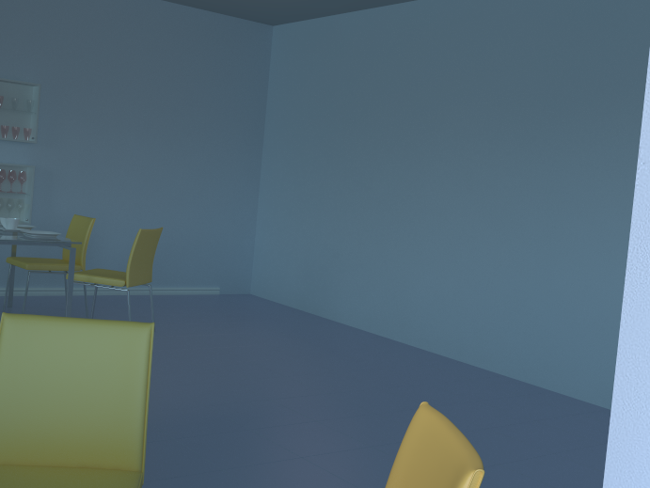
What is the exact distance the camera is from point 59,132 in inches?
262

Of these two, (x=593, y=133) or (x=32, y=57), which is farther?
(x=32, y=57)

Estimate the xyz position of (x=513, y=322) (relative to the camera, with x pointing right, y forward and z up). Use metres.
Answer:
(1.15, 5.08, -0.48)

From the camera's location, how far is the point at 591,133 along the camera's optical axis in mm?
4723

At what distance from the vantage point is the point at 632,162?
14.7 feet

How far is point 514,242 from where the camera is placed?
510 centimetres

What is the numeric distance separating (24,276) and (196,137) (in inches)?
73.1

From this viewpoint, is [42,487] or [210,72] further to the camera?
[210,72]

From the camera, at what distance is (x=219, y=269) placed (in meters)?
7.64

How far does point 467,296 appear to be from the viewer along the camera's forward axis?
5.43 metres

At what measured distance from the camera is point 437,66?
584cm

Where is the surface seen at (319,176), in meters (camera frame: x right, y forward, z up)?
(-0.05, 6.95, 0.57)

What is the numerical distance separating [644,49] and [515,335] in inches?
71.5

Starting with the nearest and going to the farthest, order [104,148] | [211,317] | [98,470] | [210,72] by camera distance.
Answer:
[98,470] < [211,317] < [104,148] < [210,72]

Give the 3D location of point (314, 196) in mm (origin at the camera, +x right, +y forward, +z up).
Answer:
(-86, 7004, 403)

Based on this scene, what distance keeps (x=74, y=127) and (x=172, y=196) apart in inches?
40.2

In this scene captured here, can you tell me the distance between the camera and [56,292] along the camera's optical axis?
22.2 feet

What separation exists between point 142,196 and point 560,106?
370 centimetres

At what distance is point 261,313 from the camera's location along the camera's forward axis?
22.1ft

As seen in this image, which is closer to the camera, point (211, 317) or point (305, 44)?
point (211, 317)

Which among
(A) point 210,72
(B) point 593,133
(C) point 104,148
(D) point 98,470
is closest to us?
(D) point 98,470

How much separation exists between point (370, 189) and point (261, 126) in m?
1.80

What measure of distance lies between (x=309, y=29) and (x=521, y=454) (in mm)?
4687
